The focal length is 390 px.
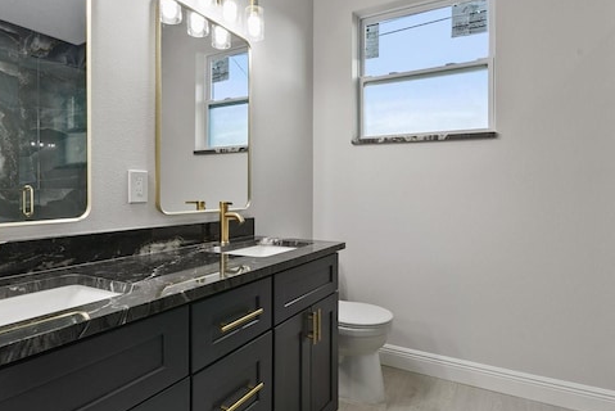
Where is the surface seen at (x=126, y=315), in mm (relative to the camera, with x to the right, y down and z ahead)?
(-367, 222, 791)

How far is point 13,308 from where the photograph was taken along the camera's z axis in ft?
3.15

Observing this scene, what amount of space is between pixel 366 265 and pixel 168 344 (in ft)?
6.31

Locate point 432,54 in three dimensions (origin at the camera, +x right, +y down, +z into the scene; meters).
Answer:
(0.80, -0.98, 2.56)

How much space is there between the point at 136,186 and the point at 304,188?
56.0 inches

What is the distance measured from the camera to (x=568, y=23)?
212 centimetres

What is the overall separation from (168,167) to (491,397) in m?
2.13

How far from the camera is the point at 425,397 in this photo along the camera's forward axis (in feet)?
7.37

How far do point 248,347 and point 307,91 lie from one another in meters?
2.00

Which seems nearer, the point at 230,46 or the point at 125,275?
the point at 125,275

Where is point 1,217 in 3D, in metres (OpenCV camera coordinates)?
(-0.87, 0.03, 1.09)

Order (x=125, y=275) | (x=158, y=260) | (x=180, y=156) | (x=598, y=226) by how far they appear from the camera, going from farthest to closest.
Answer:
(x=598, y=226) > (x=180, y=156) > (x=158, y=260) > (x=125, y=275)

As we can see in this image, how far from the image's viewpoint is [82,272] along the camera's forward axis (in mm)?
1168

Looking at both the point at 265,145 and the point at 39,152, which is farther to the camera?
the point at 265,145

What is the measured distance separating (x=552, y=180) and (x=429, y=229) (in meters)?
0.71

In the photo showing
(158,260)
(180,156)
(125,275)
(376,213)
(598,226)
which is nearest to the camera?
(125,275)

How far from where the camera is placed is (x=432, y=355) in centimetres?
251

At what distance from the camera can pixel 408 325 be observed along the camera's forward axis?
8.46 feet

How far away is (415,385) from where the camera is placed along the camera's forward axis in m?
2.38

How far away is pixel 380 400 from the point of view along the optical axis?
2177 mm

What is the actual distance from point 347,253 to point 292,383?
1370 mm

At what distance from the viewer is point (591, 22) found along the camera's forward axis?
6.78ft

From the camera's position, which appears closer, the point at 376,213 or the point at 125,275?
the point at 125,275
